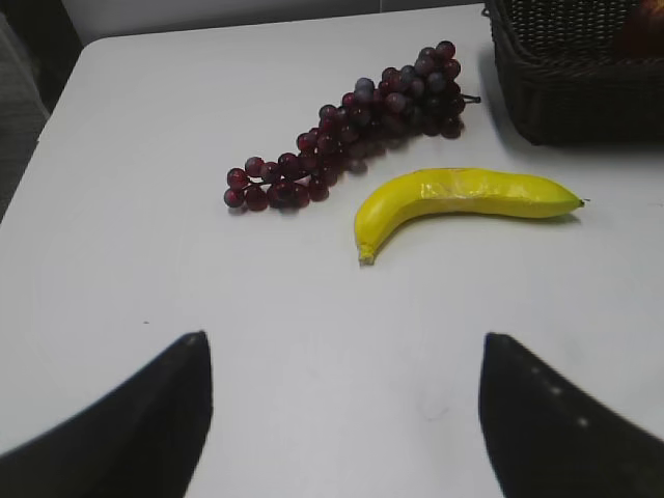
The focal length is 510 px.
<question>Relative to the camera, is the surface at [196, 384] nearer than the apple at [645, 31]? (Y/N)</question>
<answer>Y.</answer>
<question>how far is it the apple at [645, 31] to the surface at [448, 299]
Measure in inches.</question>
<answer>The segment joining the apple at [645, 31] and the surface at [448, 299] has a length of 13.0 inches.</answer>
<question>Can you tell how far the surface at [448, 299] is from the camera, in inches?</question>
<answer>The surface at [448, 299] sits 14.9 inches from the camera.</answer>
<question>please estimate depth for the surface at [365, 45]
Measure in inches.</question>
<answer>Seen from the camera, the surface at [365, 45] lies at a depth of 23.9 inches.</answer>
<question>Of the surface at [587, 340] and the surface at [224, 182], which one is farther from the camera?</question>
<answer>Measured from the camera, the farther of the surface at [224, 182] and the surface at [587, 340] is the surface at [224, 182].</answer>
<question>Which one is closer up, the surface at [70, 228] or the surface at [128, 126]?</question>
<answer>Depth-wise, of the surface at [70, 228] and the surface at [128, 126], the nearer is the surface at [70, 228].</answer>
<question>How far apart, point to point, are the surface at [587, 340] and the surface at [128, 126], in inches?</question>
<answer>Straight-line distance, the surface at [587, 340] to the surface at [128, 126]: 18.6 inches.</answer>
